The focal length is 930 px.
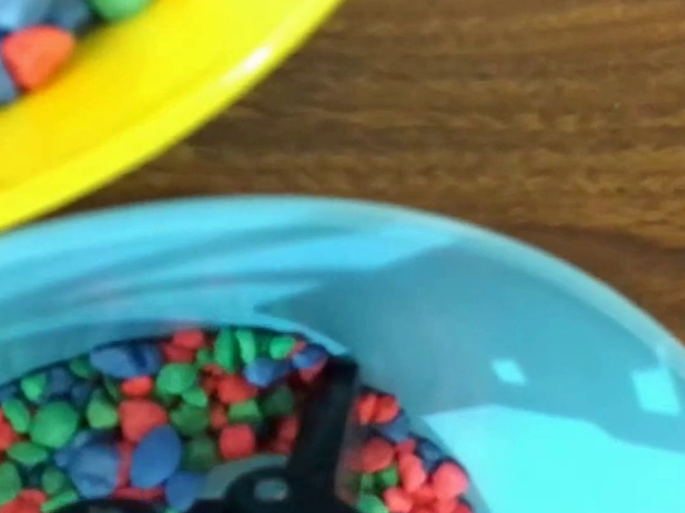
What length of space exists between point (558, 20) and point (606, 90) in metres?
0.018

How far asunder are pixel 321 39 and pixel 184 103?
7.7cm

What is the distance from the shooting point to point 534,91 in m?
0.179

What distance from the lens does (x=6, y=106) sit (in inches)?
4.21

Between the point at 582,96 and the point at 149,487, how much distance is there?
0.359 feet

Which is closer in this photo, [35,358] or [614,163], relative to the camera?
[35,358]

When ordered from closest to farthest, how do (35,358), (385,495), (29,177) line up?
1. (29,177)
2. (35,358)
3. (385,495)

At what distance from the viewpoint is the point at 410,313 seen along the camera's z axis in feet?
0.500

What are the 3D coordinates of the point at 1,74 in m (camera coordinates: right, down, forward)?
(-0.037, -0.020, 0.108)

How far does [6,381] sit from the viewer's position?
149mm

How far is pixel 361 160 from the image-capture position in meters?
0.169

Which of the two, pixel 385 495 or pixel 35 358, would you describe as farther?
pixel 385 495

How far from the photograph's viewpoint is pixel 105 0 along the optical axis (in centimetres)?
11.6

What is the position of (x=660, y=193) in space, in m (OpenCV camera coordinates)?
(0.068, -0.014, 0.192)

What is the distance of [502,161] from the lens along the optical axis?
0.585 ft

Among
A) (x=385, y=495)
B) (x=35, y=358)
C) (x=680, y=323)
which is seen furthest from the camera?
(x=680, y=323)

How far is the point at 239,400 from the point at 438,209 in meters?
0.051

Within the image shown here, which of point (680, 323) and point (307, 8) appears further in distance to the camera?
point (680, 323)

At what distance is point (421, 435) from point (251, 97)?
0.230ft

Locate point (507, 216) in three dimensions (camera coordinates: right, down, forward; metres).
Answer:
(0.033, -0.008, 0.180)

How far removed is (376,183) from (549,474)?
0.064 metres

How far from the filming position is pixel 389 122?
0.170 meters

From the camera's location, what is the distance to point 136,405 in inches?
6.02
